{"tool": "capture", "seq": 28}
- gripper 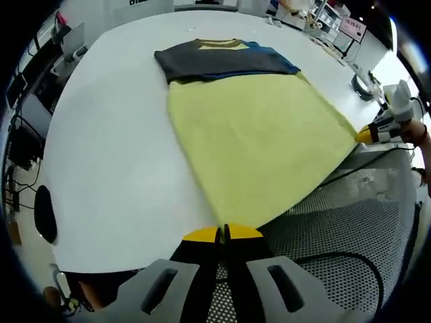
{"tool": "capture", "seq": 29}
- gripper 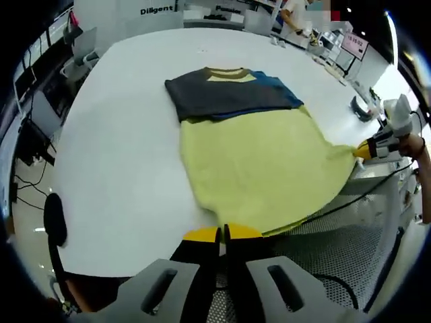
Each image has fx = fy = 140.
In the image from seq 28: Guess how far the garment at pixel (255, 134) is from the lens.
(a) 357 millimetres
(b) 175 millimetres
(b) 175 millimetres
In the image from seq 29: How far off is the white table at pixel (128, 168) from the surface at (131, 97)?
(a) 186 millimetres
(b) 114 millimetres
(a) 186 millimetres
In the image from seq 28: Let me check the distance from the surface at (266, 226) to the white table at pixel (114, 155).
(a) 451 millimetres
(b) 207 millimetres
(b) 207 millimetres
